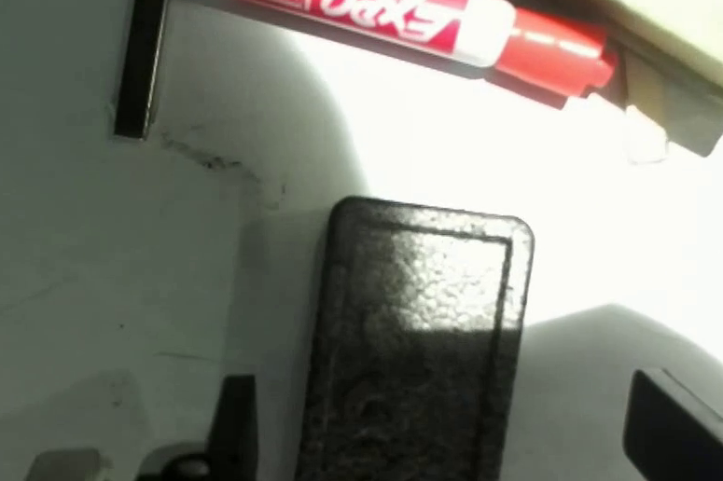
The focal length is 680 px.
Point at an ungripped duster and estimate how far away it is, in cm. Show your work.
Location: (414, 365)
Endpoints: (309, 364), (510, 391)
Span in the image = sqrt((510 - 309)^2 + (391 - 364)^2) = 203 px
Actual span ≈ 5.6 cm
Distance = focal length * actual span / span in the image = 680 * 5.6 / 203 = 18.8 cm
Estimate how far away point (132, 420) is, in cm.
20.7
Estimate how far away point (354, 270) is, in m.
0.190
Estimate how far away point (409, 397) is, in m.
0.191
